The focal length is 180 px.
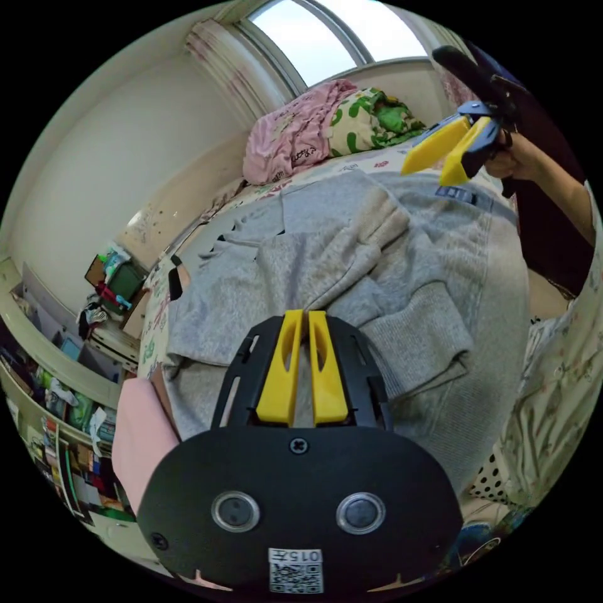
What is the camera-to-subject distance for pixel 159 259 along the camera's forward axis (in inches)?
82.99

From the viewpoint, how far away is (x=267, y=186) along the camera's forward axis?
1282mm

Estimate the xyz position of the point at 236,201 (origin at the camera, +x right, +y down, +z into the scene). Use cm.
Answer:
(-68.1, -108.0, 154.6)

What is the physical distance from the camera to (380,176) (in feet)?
1.585

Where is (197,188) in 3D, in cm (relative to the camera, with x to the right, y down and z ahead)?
(-167.7, -188.7, 212.8)

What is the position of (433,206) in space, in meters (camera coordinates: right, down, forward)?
(0.299, -0.231, 0.297)

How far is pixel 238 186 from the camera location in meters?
1.871

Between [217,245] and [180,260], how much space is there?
3.002ft

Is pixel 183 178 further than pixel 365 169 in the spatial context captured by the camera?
Yes

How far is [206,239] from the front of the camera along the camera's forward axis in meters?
1.182

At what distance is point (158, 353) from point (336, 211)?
86.9 cm

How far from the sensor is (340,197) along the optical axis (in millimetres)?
511

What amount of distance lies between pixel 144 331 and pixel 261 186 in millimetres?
1577

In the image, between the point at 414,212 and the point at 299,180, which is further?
the point at 299,180

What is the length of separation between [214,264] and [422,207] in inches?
29.58

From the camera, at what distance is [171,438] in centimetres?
24.7

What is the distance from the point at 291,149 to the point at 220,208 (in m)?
1.210

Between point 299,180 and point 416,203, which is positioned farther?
point 299,180

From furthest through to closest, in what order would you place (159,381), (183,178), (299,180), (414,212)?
(183,178) > (299,180) > (159,381) > (414,212)

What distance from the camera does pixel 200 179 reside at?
6.864ft

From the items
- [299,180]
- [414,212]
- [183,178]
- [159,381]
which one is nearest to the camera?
[414,212]

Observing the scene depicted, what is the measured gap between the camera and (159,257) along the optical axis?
210.2 cm

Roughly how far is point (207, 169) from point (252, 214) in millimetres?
2526
